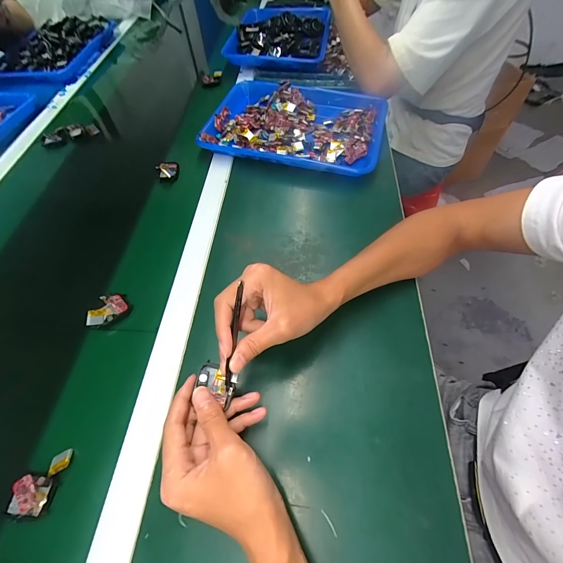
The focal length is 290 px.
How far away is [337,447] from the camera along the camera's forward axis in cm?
30.3

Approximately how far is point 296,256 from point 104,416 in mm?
314

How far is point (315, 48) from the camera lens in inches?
28.49

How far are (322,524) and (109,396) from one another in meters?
0.27

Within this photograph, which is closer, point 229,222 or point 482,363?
point 229,222

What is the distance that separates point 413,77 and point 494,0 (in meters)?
0.15

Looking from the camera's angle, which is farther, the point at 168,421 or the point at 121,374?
the point at 121,374

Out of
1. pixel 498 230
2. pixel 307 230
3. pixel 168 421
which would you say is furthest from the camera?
pixel 307 230

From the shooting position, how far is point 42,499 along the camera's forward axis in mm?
284

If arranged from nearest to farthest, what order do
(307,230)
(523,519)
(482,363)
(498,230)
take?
1. (523,519)
2. (498,230)
3. (307,230)
4. (482,363)

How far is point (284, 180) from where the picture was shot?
1.758 ft

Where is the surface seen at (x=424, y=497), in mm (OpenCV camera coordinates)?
(135, 204, 276)

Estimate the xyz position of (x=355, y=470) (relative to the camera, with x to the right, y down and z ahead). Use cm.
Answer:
(7.4, 18.9, 29.3)

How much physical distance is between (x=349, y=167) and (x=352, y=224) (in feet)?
0.34

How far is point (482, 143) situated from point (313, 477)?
1.47m

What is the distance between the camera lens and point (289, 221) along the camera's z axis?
47.2 cm

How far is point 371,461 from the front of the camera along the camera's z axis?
29.4 cm

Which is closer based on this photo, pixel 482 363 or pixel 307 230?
pixel 307 230

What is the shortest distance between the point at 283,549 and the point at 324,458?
0.314 ft

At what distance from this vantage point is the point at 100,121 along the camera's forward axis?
6.287 feet

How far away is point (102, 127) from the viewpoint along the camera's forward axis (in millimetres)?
1938

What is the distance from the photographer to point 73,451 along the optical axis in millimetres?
313

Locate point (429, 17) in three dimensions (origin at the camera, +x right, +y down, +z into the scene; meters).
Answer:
(0.257, -0.460, 0.510)
